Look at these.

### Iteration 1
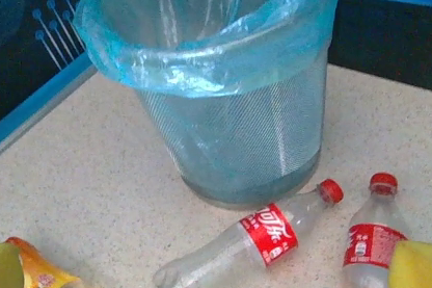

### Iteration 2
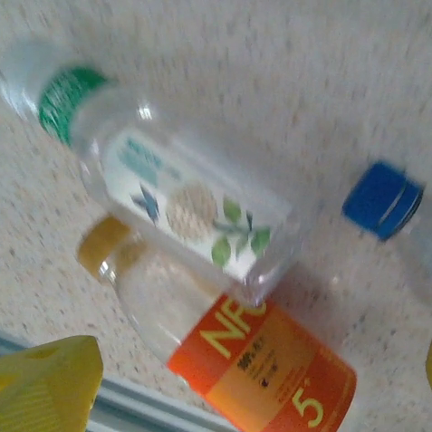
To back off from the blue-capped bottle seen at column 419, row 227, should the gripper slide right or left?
Left

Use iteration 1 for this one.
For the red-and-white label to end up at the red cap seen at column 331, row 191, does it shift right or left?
Right

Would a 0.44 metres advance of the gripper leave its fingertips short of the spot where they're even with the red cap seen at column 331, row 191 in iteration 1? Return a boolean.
False

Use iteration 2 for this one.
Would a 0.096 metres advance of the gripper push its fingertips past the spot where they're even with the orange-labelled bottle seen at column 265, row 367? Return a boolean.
True

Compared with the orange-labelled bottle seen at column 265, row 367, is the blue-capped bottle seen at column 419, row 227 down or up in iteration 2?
Up

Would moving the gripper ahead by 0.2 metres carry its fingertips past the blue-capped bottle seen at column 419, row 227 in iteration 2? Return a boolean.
True

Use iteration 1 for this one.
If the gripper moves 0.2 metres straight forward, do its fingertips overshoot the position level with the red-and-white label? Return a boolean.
False

